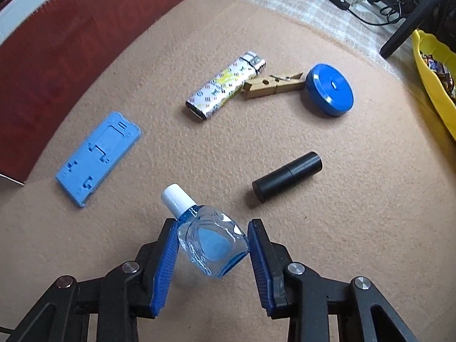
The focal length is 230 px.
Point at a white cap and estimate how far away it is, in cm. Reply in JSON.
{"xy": [174, 197], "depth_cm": 12.8}
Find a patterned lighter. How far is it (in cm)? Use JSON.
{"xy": [212, 96], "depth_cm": 17.1}
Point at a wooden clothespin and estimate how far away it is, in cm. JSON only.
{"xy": [273, 84], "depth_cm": 17.4}
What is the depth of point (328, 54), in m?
0.204
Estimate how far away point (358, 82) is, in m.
0.192
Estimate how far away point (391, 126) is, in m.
0.175
